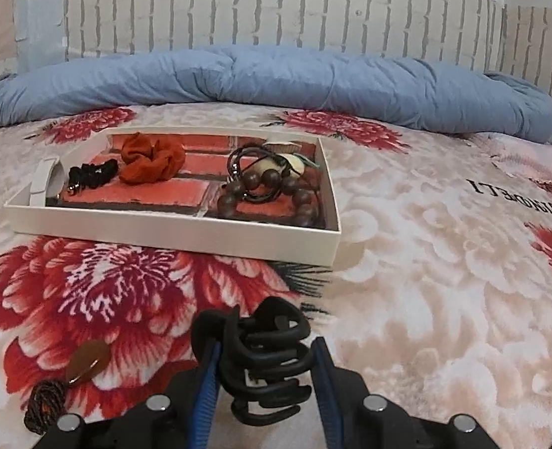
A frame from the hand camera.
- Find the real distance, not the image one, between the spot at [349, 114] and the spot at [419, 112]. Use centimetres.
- 18.6 cm
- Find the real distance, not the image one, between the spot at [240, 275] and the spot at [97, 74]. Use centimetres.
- 80.1 cm
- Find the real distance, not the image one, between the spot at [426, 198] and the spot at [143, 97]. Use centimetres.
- 69.8 cm
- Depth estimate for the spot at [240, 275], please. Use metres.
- 0.225 m
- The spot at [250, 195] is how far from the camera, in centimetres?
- 31.1 cm
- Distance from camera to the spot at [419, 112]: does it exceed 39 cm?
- yep
